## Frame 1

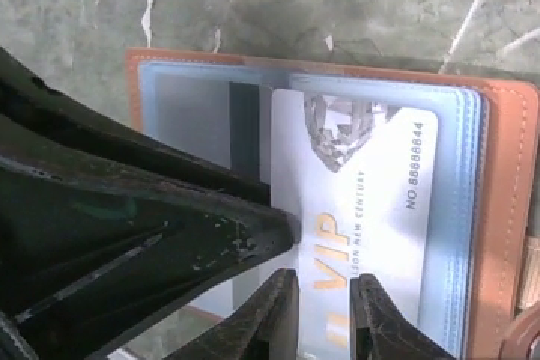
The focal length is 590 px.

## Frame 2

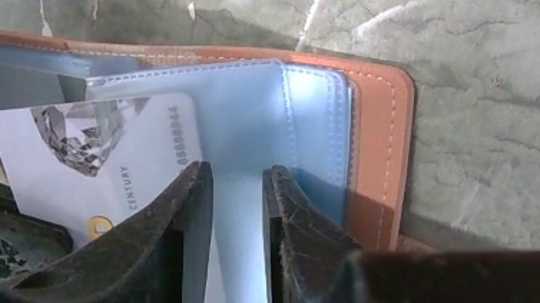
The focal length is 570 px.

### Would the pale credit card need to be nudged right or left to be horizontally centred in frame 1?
left

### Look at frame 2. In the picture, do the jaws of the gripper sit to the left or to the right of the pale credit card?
right

